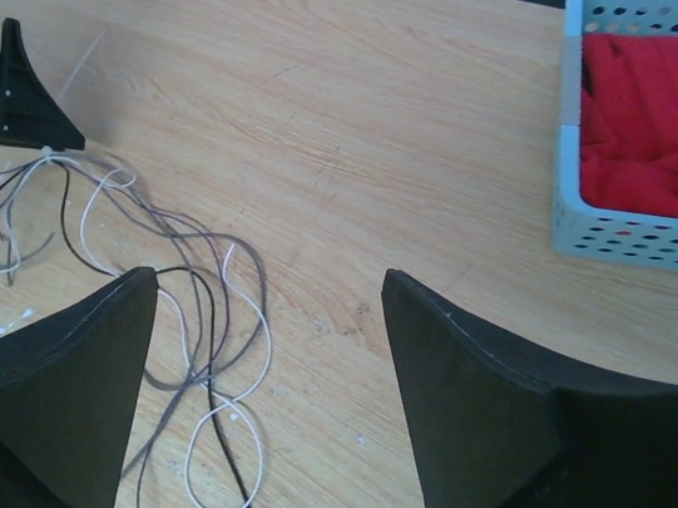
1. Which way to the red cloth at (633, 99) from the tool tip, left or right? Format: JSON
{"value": "right"}
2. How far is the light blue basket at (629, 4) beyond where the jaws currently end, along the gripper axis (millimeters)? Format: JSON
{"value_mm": 288}
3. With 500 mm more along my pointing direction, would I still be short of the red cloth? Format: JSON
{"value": false}
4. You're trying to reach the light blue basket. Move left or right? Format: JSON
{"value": "right"}
